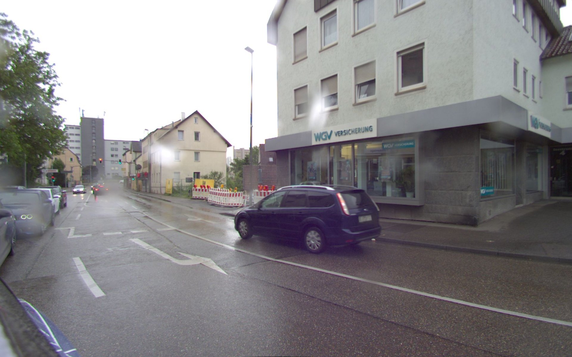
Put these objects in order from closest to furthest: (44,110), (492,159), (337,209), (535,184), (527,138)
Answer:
1. (337,209)
2. (527,138)
3. (492,159)
4. (535,184)
5. (44,110)

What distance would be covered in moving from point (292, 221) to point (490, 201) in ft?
22.3

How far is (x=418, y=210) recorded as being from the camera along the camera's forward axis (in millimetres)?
10071

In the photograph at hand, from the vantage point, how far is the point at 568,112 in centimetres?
1372

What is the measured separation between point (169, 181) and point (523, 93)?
35024mm

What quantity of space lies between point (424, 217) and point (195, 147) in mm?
37726

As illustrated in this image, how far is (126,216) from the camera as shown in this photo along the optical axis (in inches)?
598

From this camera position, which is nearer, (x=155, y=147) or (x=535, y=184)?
(x=535, y=184)

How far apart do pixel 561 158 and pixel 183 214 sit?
129ft

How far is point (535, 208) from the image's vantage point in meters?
10.8

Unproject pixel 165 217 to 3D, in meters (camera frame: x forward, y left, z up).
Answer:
(40.65, 15.88, -5.36)

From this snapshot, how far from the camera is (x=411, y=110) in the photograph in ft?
33.7

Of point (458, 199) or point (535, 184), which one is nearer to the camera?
point (458, 199)

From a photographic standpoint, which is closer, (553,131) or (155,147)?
(553,131)

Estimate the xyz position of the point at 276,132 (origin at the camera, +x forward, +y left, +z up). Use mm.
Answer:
(16067, 273, 2360)

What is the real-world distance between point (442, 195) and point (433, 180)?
1.84 feet

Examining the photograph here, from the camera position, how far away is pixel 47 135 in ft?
82.1

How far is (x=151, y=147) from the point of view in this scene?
47.5 metres

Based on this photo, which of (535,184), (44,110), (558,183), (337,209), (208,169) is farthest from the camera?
(208,169)

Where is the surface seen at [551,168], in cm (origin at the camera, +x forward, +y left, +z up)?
(1433, -1302, 41)

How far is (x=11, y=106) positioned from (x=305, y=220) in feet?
99.5

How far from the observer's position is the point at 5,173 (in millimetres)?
30507

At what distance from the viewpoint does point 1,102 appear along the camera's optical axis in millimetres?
22721
